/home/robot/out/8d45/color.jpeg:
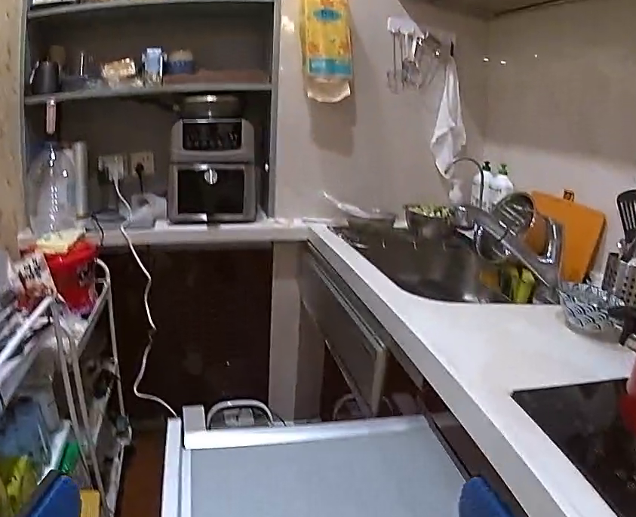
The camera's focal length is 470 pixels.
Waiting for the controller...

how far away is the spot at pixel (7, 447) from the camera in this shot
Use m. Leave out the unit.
0.62
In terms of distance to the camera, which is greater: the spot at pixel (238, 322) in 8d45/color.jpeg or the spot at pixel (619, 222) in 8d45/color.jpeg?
spot at pixel (238, 322) in 8d45/color.jpeg
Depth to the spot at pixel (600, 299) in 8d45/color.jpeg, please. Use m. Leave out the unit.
0.78
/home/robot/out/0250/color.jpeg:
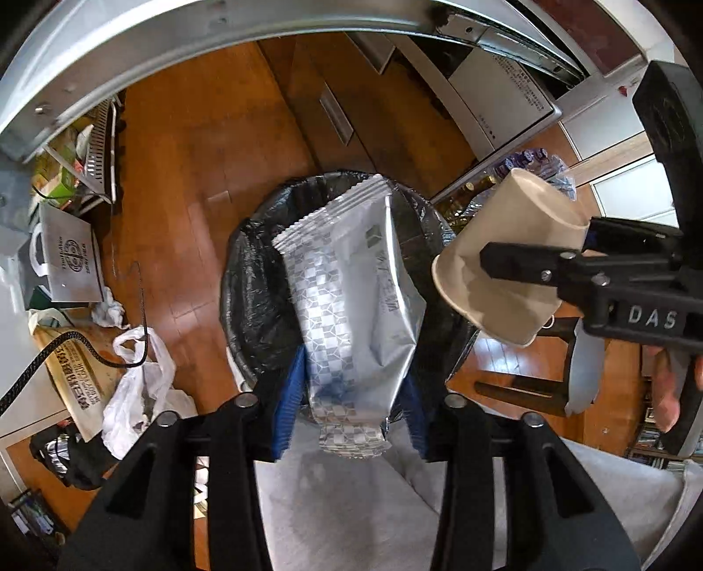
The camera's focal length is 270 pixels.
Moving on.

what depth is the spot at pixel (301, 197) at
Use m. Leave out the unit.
0.27
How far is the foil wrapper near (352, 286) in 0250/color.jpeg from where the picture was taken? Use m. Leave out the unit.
0.11
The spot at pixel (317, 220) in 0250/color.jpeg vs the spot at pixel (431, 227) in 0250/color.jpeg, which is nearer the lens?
spot at pixel (317, 220) in 0250/color.jpeg
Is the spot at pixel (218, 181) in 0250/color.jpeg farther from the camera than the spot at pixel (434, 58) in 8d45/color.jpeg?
no
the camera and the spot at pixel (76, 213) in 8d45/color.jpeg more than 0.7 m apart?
yes
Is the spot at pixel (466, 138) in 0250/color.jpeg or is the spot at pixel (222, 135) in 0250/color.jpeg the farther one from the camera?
spot at pixel (222, 135) in 0250/color.jpeg
